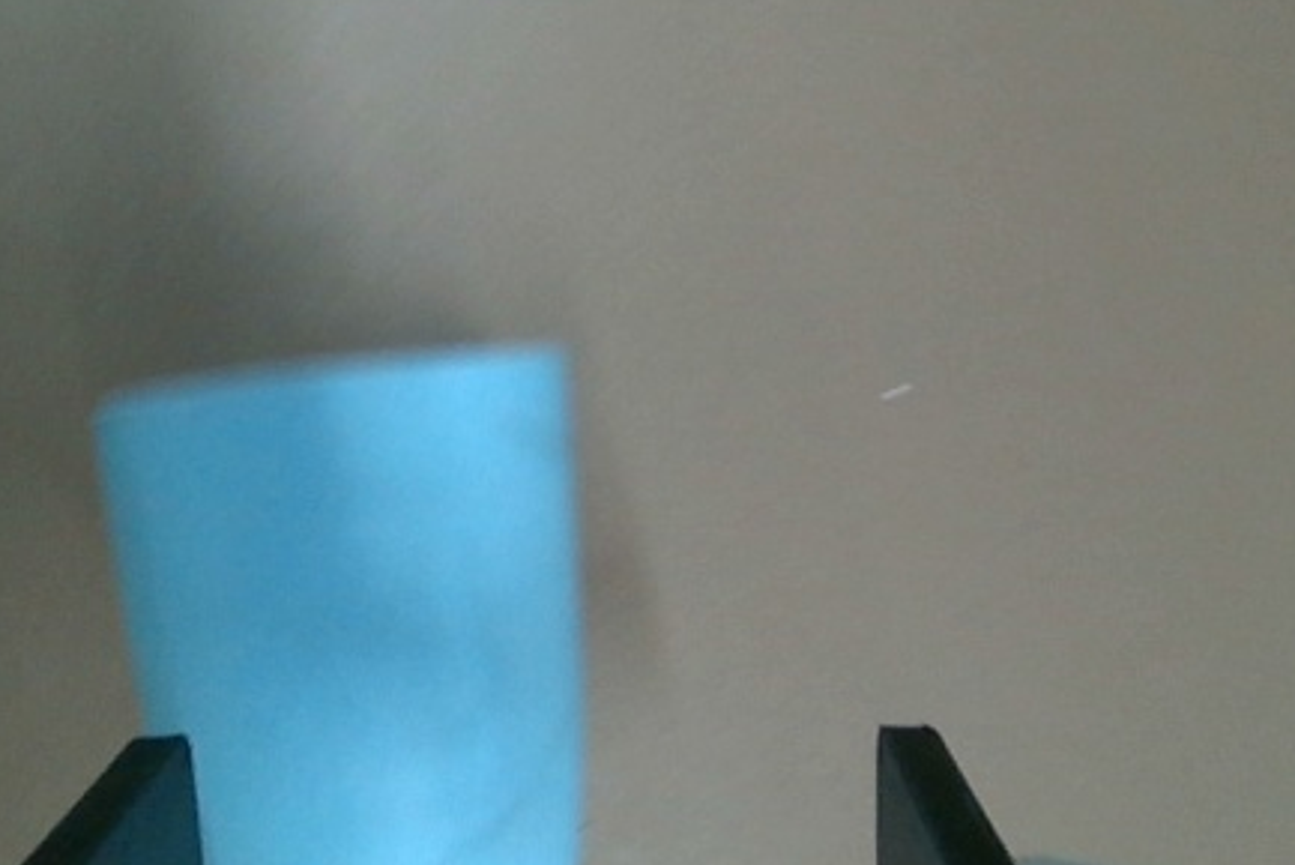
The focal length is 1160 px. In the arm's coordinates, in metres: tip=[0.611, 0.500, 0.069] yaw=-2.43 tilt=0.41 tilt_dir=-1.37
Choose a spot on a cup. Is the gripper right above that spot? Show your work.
Cup: pixel (342, 534)
Spot straight below the gripper: (507, 743)
Offset right in the image ≈ -0.029 m
Offset up in the image ≈ 0.034 m
Image right, in the arm's axes = (cos(yaw), sin(yaw)) = (cos(-2.43), sin(-2.43)) = (-0.757, -0.653)
Image up, in the arm's axes = (-sin(yaw), cos(yaw)) = (0.653, -0.757)
Move = offset right × image right + offset up × image up = -0.029 × (-0.757, -0.653) + 0.034 × (0.653, -0.757) = (0.044, -0.007) m
Target = tip + move = (0.611, 0.500) + (0.044, -0.007) = (0.655, 0.493) m
Distance to move = √(0.044² + (-0.007)²) = 0.045 m
Lined up (within 0.02 m)? 0.045 ≥ 0.02, so no
